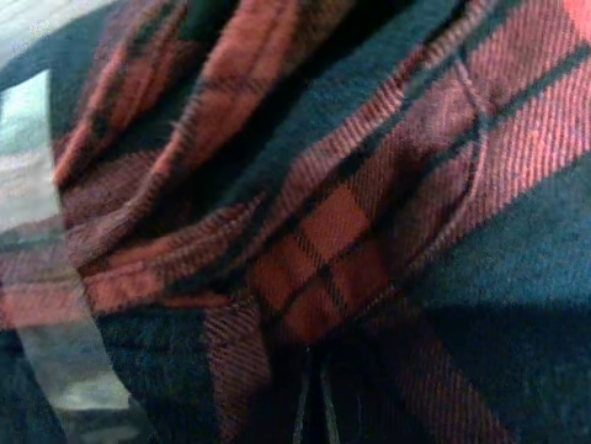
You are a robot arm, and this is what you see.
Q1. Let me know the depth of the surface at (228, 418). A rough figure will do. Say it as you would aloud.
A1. Eighty-nine millimetres.

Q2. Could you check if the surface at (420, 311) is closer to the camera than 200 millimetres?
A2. Yes.

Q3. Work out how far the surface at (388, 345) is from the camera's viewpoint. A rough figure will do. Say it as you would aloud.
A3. Ninety-four millimetres.

